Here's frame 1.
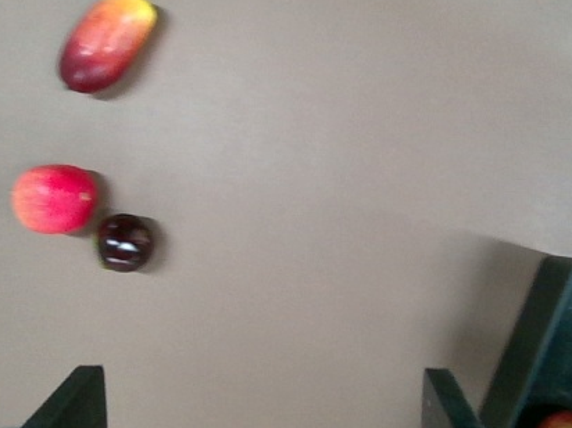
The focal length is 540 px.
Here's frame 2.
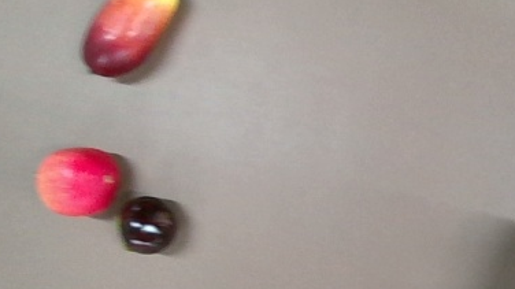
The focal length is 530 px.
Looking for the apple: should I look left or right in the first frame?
left

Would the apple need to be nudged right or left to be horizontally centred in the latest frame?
right

